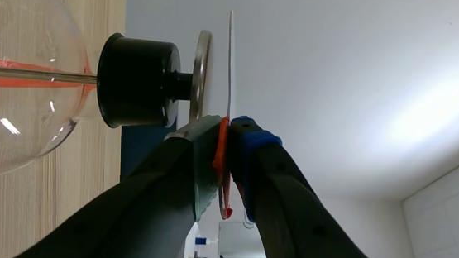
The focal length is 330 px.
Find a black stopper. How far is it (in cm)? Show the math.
Pixel: (141, 84)
Edge pixels: (97, 80), (191, 80)
Size in pixels = 191 - 97 = 94 px
Physical size: about 3.5 cm
Distance = focal length * physical size / size in pixels = 330 * 3.5 / 94 = 12.3 cm
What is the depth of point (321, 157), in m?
2.095
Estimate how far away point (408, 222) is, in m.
2.679
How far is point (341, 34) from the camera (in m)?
1.208
